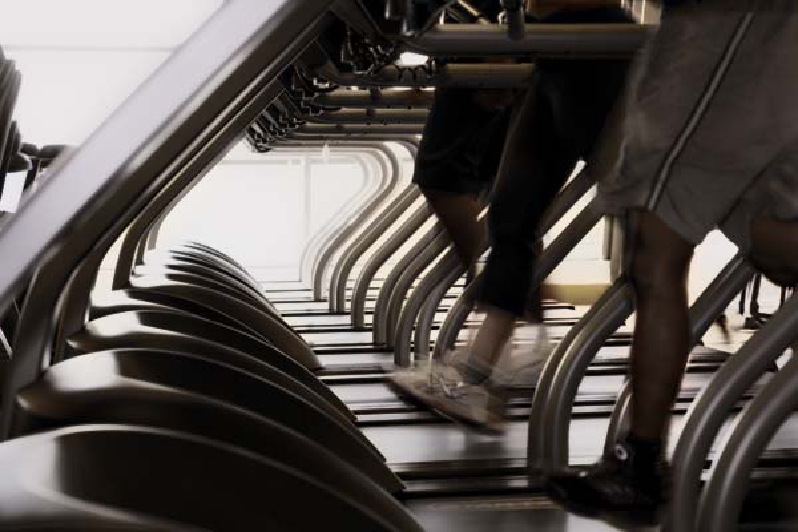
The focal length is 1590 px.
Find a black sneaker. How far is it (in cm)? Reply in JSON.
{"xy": [612, 490], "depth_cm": 315.4}
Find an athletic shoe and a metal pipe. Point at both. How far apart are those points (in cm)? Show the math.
Athletic shoe: pixel (454, 395), depth: about 396.9 cm
Metal pipe: pixel (533, 40), depth: about 303.9 cm
Difference in the image plane: about 76.3 cm
Depth difference = 396.9 - 303.9 = 93.0 cm
Total distance = sqrt(difference in the image plane^2 + depth difference^2) = sqrt(76.3^2 + 93.0^2) = 120.3 cm
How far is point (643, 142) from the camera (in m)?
2.958
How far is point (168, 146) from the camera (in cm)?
235.6
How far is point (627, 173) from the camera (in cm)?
298.2
